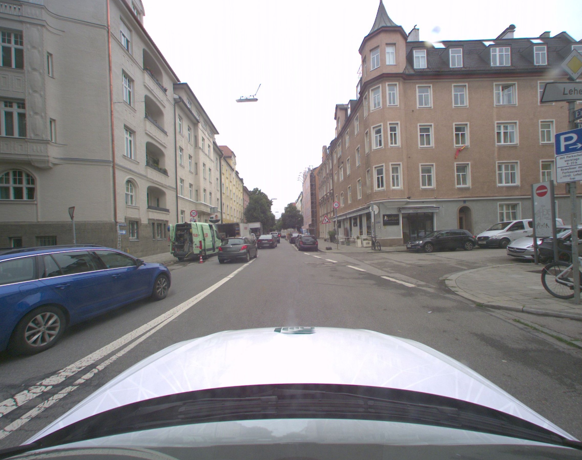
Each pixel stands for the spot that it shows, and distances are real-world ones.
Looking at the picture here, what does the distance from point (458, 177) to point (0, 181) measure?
107 ft

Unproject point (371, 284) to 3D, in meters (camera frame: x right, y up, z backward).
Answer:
(2.38, -1.59, -7.32)

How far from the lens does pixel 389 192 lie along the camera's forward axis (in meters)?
20.2

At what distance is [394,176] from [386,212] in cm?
311

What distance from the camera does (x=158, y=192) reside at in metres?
24.0

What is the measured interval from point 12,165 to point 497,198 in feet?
112

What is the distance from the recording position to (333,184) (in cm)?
3879

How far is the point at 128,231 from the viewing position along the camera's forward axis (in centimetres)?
1807

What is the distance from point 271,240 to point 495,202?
1998 centimetres

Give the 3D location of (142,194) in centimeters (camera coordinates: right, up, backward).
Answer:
(-1202, 279, -2015)

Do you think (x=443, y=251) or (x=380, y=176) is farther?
(x=380, y=176)

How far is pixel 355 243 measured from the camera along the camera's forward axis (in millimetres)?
26831

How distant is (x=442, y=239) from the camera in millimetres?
15752

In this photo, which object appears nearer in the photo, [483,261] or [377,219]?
[483,261]

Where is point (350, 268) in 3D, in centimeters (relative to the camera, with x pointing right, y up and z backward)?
(249, -160, -1039)

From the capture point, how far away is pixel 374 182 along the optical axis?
2103 centimetres

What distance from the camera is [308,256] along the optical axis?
16.6 metres

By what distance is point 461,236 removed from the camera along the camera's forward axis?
15.8m

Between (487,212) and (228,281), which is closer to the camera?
(228,281)

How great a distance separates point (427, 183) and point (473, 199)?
156 inches

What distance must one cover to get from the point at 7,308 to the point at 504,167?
28815 mm

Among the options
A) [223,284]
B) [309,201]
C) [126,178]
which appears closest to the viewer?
[223,284]

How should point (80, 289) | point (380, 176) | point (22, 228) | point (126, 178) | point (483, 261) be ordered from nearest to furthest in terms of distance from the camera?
1. point (80, 289)
2. point (483, 261)
3. point (22, 228)
4. point (126, 178)
5. point (380, 176)
